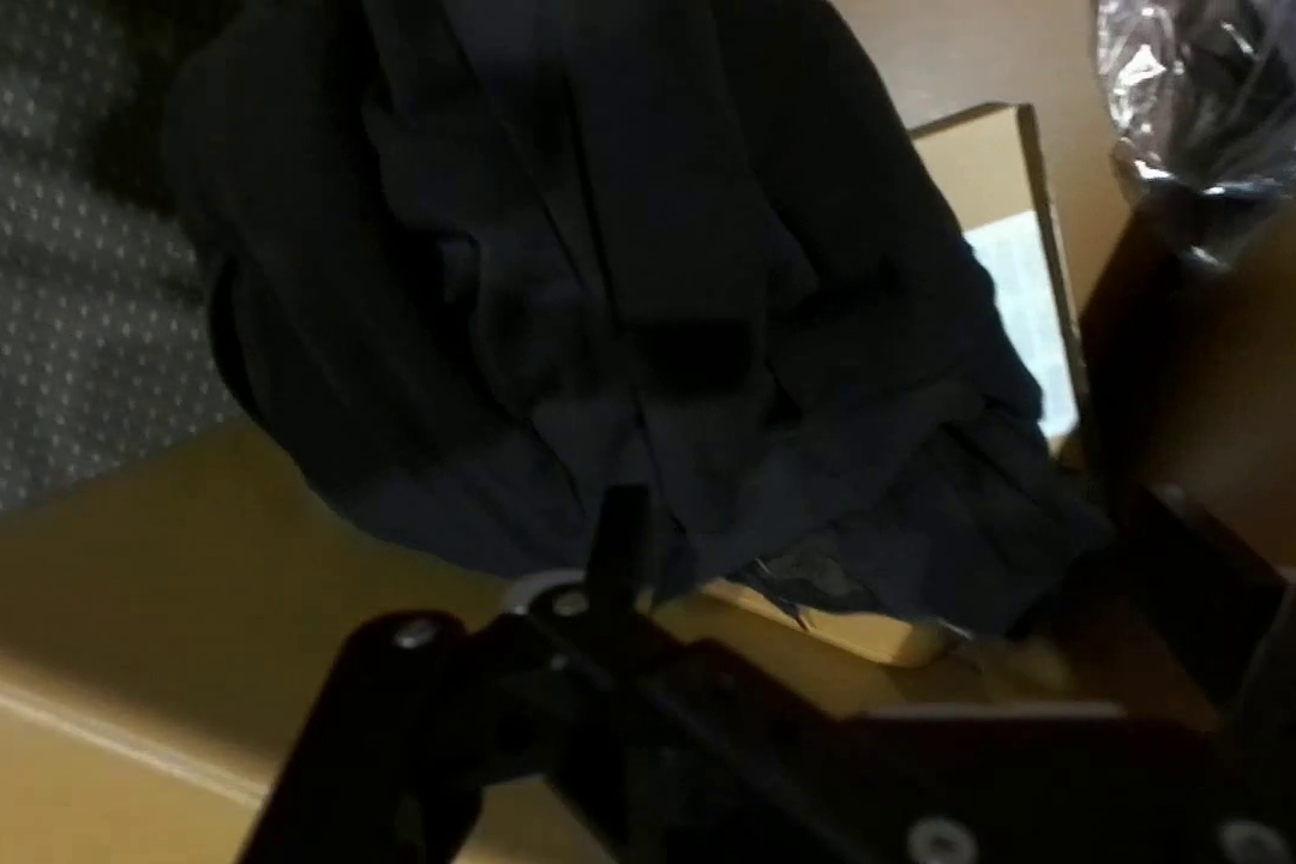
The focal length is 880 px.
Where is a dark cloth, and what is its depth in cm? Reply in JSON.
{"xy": [588, 259], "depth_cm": 34.3}
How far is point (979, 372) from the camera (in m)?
0.373
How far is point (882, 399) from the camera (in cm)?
37.4
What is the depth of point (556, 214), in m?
0.336
